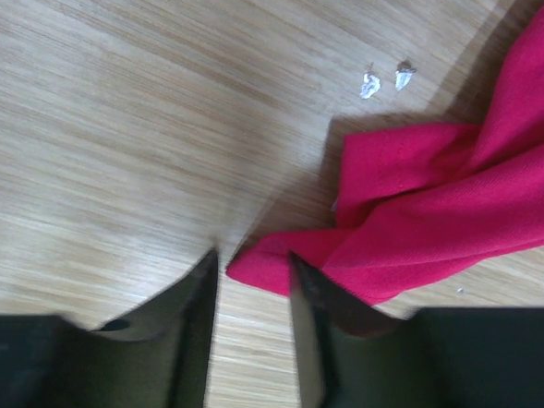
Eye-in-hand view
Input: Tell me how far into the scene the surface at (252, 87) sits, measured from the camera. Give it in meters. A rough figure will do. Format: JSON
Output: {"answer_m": 0.11}
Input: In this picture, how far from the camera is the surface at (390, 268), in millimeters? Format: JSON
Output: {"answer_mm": 136}
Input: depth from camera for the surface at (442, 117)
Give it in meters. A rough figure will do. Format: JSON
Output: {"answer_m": 0.12}
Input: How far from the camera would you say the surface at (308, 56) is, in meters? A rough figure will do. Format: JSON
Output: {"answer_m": 0.11}
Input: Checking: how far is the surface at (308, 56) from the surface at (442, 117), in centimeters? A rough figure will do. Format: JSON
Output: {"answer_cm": 5}
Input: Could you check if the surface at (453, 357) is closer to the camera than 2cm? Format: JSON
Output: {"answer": false}
